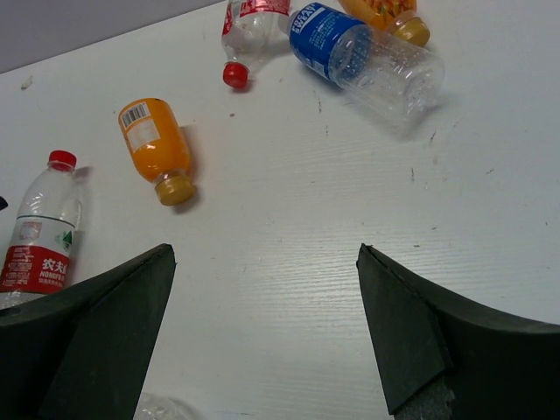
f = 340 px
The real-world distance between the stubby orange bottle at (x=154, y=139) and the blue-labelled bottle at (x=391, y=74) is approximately 0.250m.
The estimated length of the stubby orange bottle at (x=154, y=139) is 0.124m.
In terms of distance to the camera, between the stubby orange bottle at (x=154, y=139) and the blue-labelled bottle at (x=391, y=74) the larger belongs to the stubby orange bottle.
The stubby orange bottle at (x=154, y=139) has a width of 0.059m.
